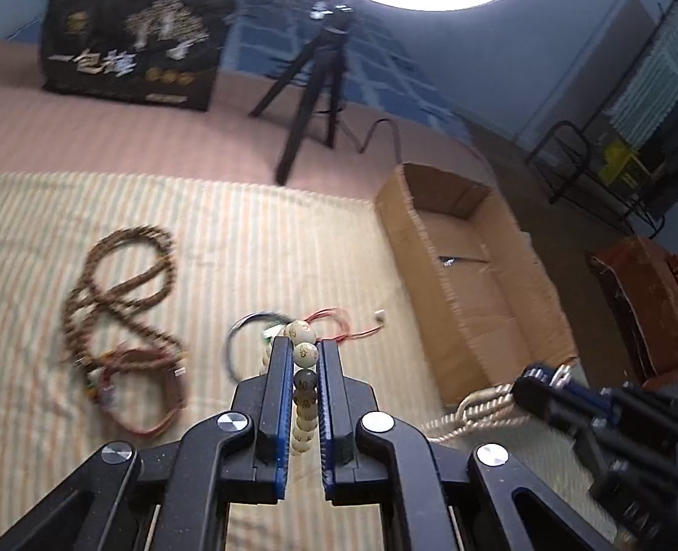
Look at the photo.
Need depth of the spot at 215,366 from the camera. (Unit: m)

0.253

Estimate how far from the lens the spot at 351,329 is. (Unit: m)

0.322

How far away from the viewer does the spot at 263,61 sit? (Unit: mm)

598

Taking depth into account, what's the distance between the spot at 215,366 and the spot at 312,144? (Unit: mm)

328

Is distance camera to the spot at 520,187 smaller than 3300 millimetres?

yes

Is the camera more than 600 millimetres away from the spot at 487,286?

no

